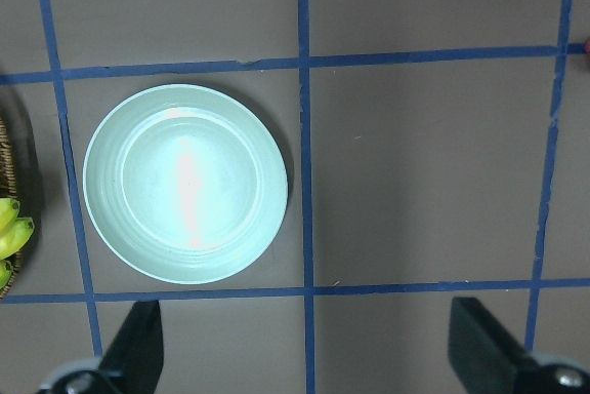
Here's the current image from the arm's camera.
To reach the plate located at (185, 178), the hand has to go left.
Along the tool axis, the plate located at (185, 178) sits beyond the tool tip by 319 millimetres.
